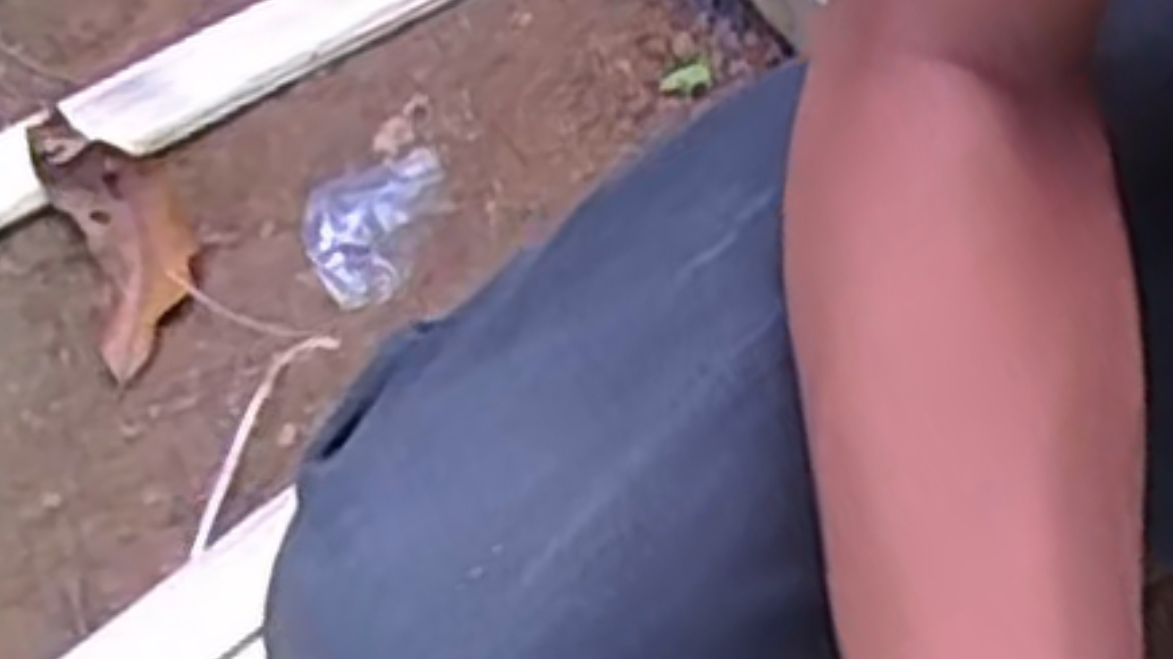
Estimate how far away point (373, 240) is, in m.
0.83
